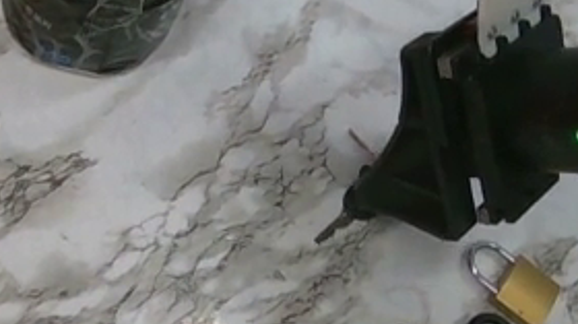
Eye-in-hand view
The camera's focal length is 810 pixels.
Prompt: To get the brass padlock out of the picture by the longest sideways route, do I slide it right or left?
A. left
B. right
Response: A.

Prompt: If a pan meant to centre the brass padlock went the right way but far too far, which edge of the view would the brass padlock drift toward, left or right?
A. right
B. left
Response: B.

